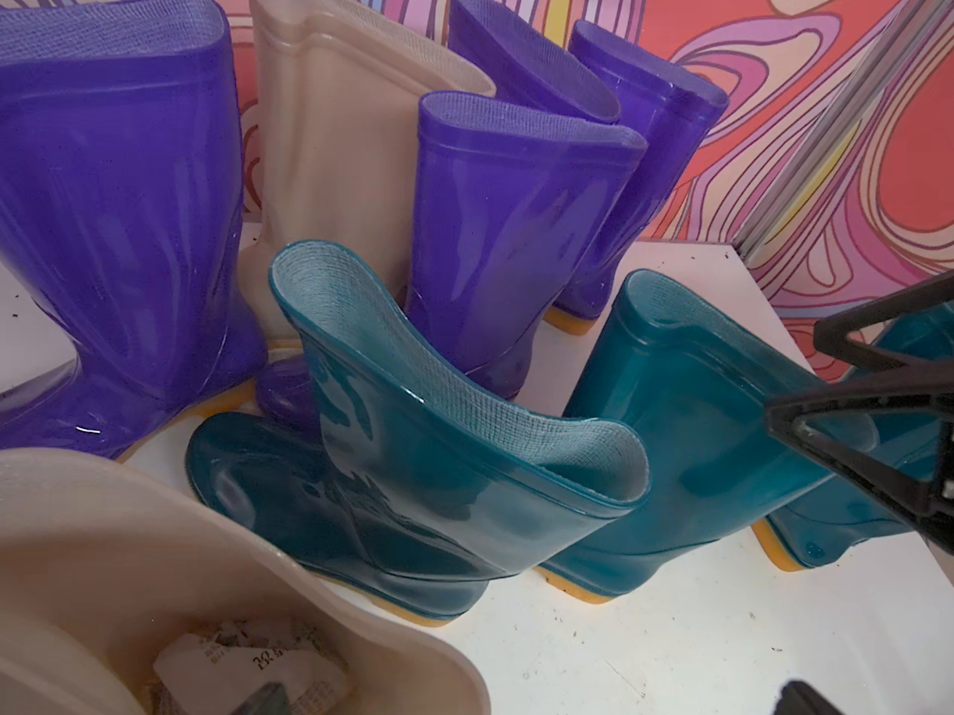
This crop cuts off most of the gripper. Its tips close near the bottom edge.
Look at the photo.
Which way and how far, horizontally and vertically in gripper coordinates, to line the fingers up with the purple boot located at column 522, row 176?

0.6 centimeters left, then 7.7 centimeters up

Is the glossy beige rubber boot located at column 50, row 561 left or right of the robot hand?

Left

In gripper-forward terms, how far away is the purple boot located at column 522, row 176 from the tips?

28.7 centimeters

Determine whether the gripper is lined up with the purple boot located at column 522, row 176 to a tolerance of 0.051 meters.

No

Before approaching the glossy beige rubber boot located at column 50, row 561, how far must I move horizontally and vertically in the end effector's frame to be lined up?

15.8 centimeters left, then 2.3 centimeters down

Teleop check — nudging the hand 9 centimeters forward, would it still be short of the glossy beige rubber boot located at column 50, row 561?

No

